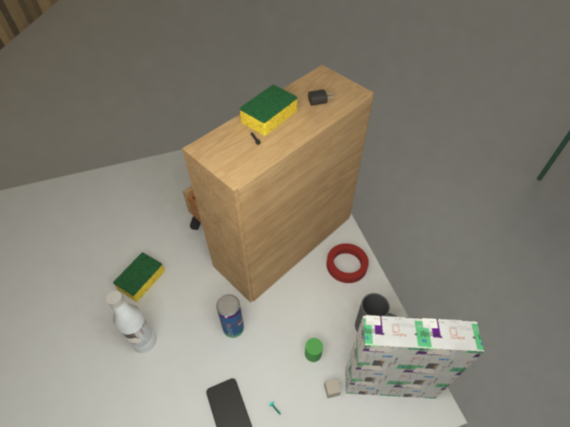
Report the depth value at the point at column 115, row 399. (in centimetres)
Roughly 94.7 centimetres
How far is the point at column 288, row 423 from where the picture was taken, in centimetres?
Roughly 91.6 centimetres
I need the actual distance from the cube near column 332, row 388 to the can near column 230, row 315, not the on-screen one. (in centimetres)
Roughly 27.7 centimetres
Depth to the point at column 263, row 277, please. (in centimetres)
Roughly 105.5 centimetres
Estimate the distance between the camera and the can near column 230, row 315. (in centimetres)
Roughly 93.3 centimetres
